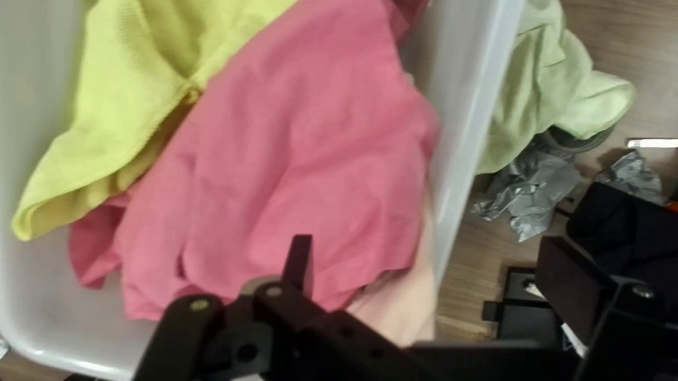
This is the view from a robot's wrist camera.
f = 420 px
The estimated depth of point (414, 141) from the camera is 0.218 meters.
Of point (47, 238) and point (16, 44), the shallower in depth is point (16, 44).
In this photo, of point (302, 0) and point (205, 35), the one closer to the camera is point (302, 0).
The picture puts point (158, 291) at a depth of 0.233 meters.
The depth of point (182, 138) is 0.226 meters.
